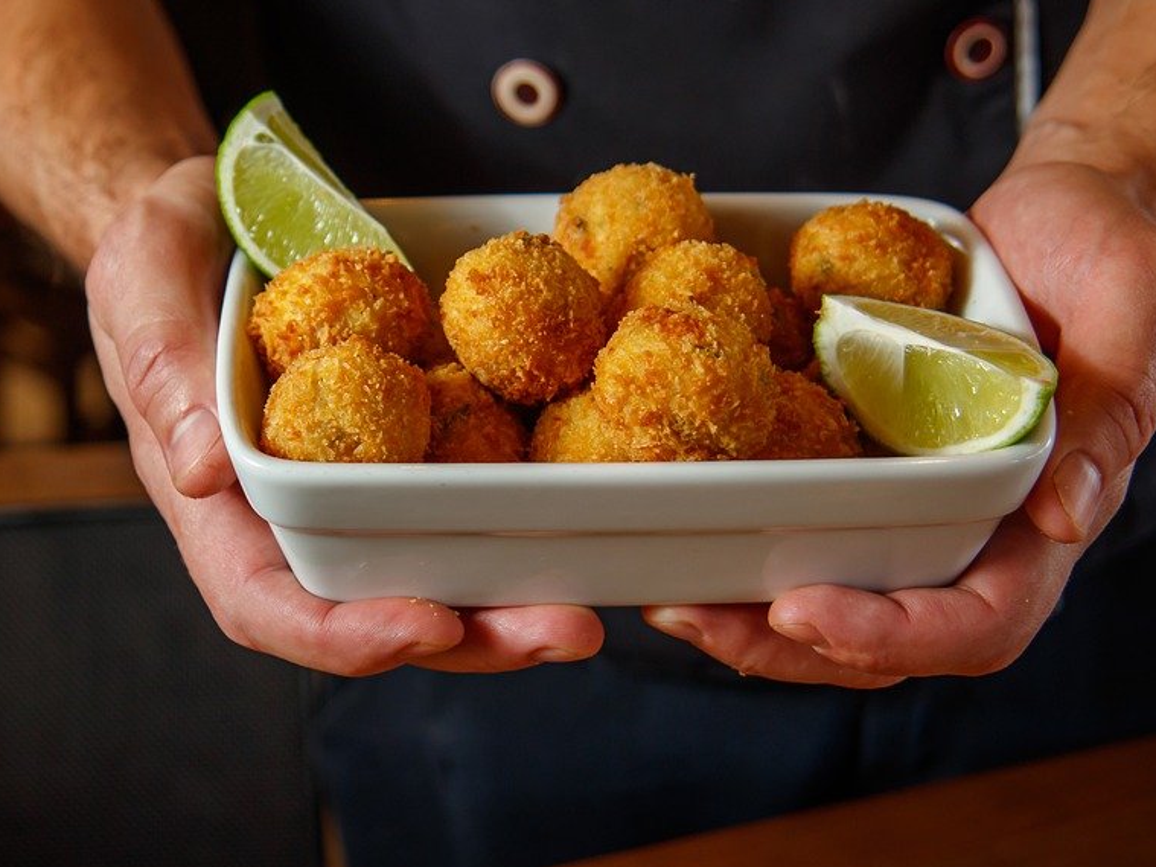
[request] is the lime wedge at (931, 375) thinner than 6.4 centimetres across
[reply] yes
